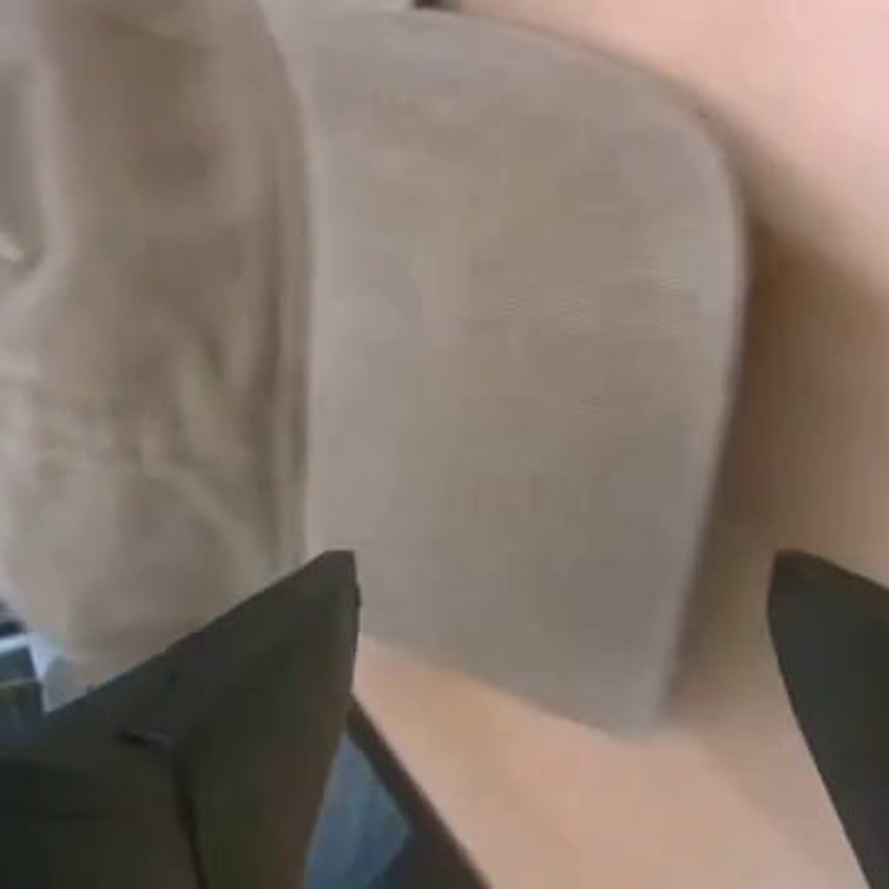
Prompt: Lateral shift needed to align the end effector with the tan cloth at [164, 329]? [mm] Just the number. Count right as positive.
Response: -70

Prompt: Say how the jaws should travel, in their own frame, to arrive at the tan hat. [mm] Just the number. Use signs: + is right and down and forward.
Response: [-35, -27, 44]

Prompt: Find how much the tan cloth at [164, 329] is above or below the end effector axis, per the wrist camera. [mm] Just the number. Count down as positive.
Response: -26

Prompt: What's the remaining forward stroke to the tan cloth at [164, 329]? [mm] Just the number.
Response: 46

